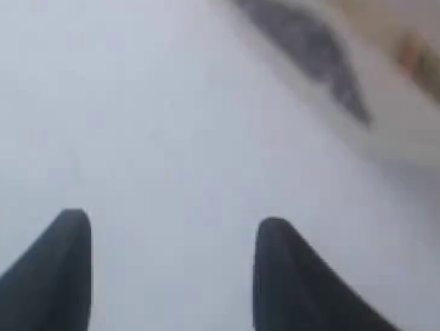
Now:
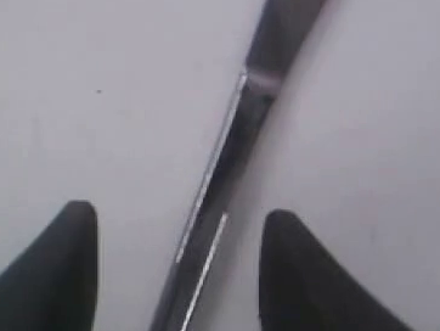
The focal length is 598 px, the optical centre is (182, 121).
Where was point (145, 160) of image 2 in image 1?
out of view
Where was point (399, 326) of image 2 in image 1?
on the gripper
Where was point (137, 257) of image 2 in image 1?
out of view
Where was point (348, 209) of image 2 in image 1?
out of view
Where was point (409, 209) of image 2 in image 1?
out of view
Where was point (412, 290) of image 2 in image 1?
out of view
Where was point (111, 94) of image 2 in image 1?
out of view
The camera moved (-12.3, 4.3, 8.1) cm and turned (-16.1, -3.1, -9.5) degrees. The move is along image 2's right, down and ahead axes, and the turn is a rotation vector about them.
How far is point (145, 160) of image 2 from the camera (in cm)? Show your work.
Match in image 1: out of view, so can't triangulate
Estimated depth ≈ 17.3 cm
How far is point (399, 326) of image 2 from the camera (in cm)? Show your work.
Match in image 1: it moves with the camera, so can't triangulate
Estimated depth ≈ 8.8 cm
